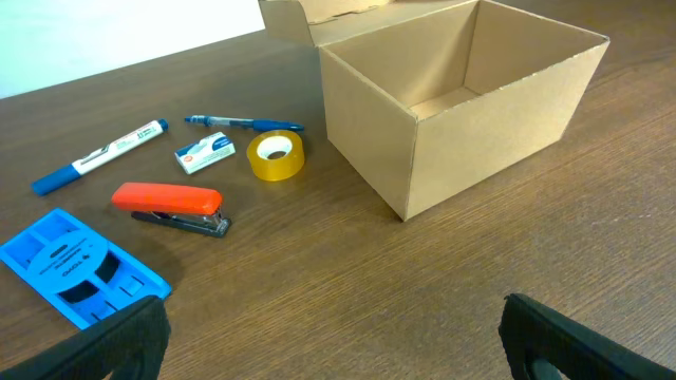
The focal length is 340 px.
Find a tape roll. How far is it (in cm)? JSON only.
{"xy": [276, 153], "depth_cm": 33.0}
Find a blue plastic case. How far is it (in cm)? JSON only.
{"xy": [82, 273], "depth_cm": 23.6}
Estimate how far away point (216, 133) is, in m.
0.356
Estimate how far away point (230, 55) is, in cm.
52.3
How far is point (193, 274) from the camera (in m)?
0.261
